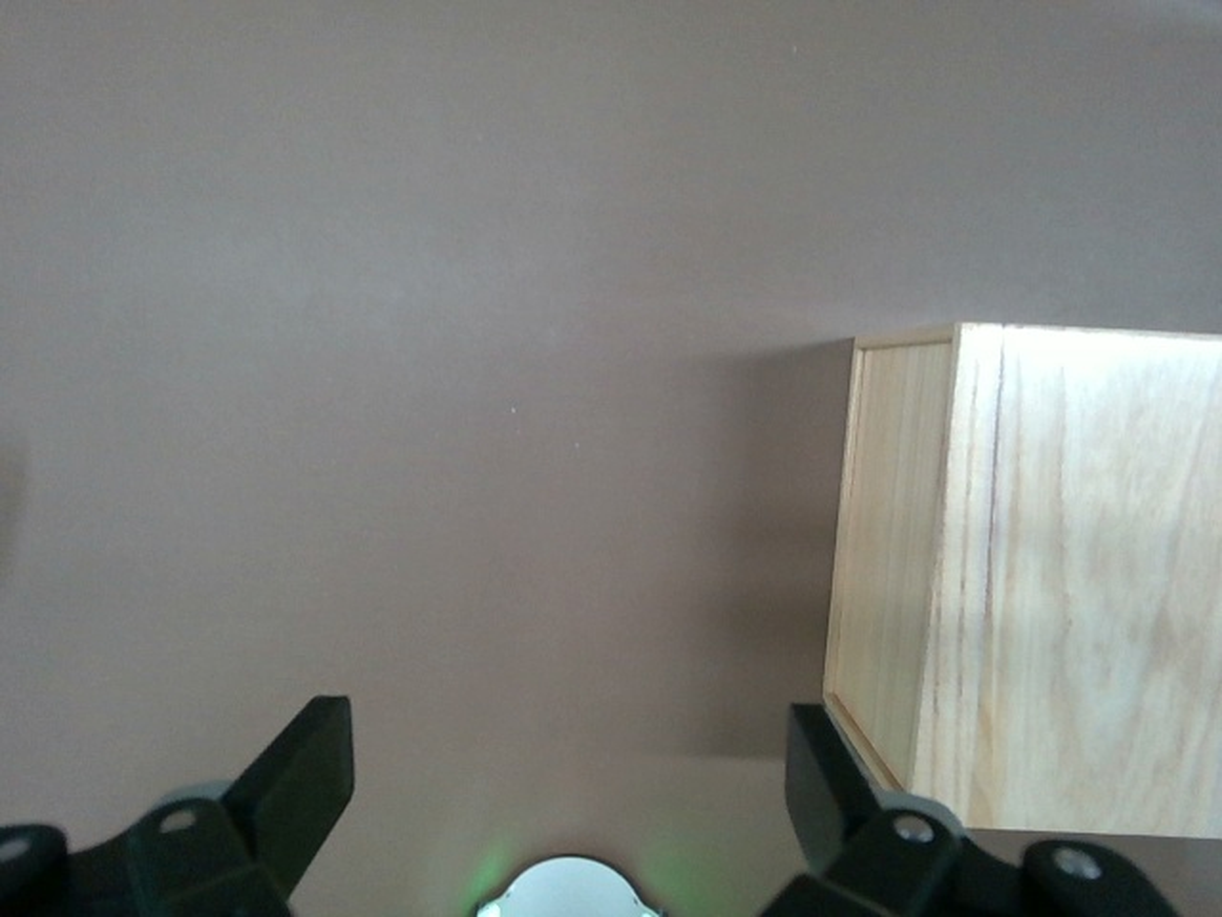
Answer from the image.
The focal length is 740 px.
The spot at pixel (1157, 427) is 213 mm above the work surface.
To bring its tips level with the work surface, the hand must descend 529 mm.
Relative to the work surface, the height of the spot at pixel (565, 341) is 0 mm.
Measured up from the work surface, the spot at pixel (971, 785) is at 213 mm.
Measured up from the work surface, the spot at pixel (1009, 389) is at 214 mm.
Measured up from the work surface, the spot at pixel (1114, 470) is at 213 mm.
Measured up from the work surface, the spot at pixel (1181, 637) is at 212 mm.
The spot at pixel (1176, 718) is 212 mm above the work surface.
